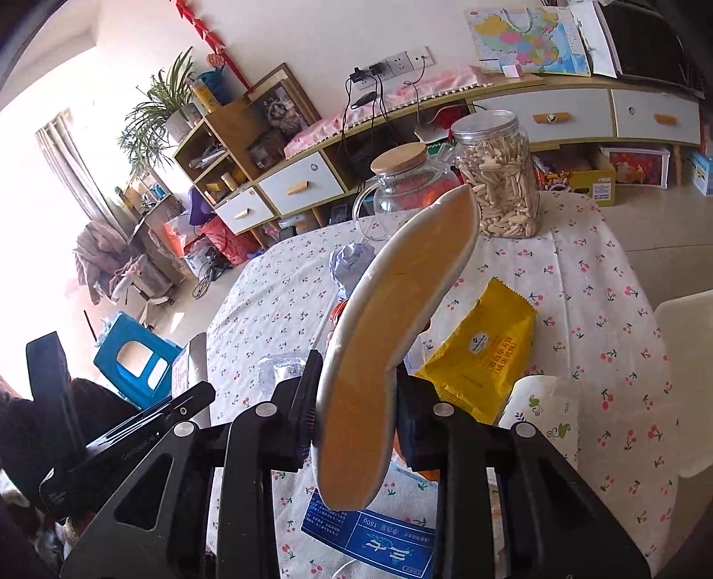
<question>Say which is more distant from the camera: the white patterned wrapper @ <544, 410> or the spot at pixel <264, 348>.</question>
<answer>the spot at pixel <264, 348></answer>
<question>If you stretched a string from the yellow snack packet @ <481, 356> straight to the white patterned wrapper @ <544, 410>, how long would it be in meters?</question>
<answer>0.083 meters</answer>
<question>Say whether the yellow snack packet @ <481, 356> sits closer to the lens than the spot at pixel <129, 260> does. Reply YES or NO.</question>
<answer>YES</answer>
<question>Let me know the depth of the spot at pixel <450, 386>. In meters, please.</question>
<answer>0.206 meters</answer>
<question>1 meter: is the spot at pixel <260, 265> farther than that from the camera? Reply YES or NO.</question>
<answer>NO</answer>
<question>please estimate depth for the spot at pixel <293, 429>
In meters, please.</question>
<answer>0.072 meters</answer>
